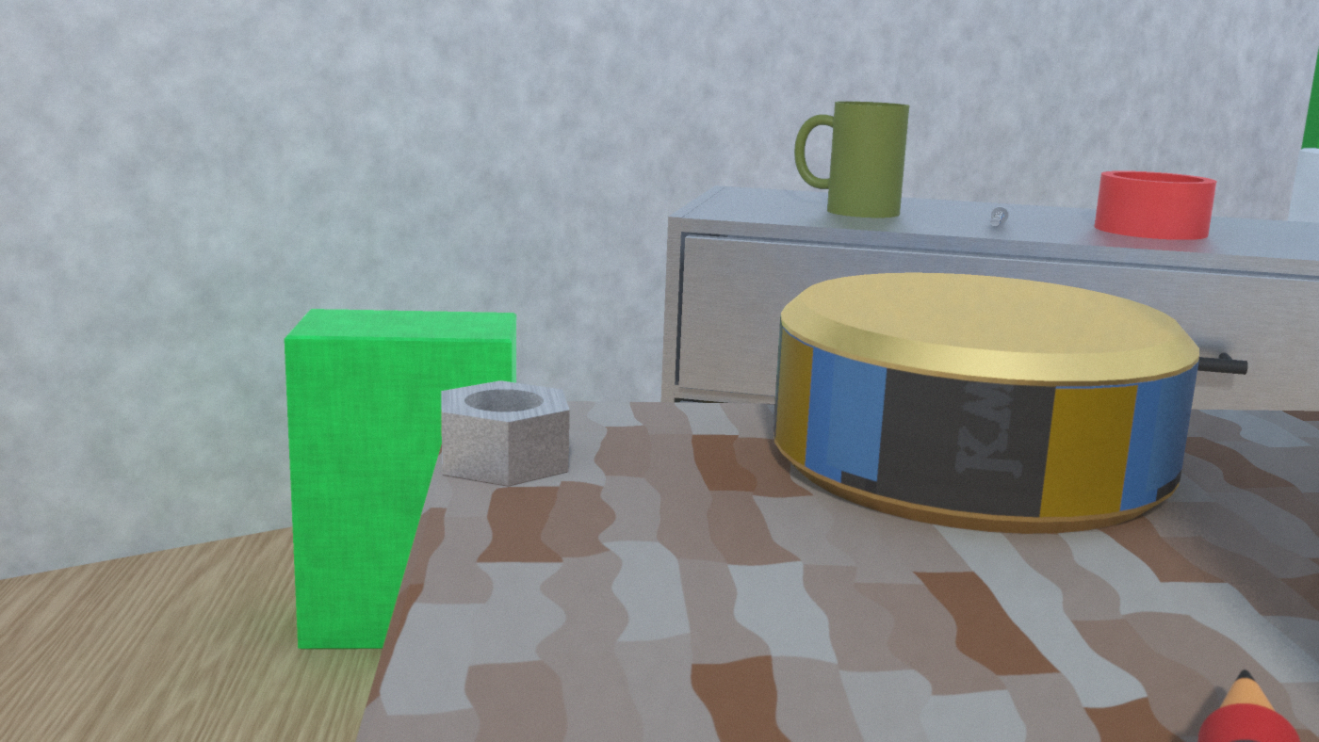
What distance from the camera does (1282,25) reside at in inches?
143.78

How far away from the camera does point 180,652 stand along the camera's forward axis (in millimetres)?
1855

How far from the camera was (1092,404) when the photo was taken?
22.2 cm

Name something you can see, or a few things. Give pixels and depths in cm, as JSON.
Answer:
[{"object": "can", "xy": [984, 400], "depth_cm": 22.2}]

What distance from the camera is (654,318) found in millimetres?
2668

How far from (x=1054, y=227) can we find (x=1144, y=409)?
3.038 feet

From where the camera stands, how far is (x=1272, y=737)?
0.144m

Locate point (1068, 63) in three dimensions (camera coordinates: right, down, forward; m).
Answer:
(1.056, -0.793, 3.188)

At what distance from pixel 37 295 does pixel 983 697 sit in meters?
2.107

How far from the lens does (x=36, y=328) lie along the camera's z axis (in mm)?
2004

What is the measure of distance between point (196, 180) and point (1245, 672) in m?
2.131

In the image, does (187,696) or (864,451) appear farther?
(187,696)

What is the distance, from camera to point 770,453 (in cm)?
27.2

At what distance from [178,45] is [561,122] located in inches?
28.56

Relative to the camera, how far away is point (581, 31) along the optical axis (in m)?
2.409

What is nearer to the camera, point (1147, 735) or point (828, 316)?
point (1147, 735)

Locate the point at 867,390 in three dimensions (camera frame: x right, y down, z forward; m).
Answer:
(0.039, 0.004, 0.232)

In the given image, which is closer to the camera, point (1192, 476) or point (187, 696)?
point (1192, 476)
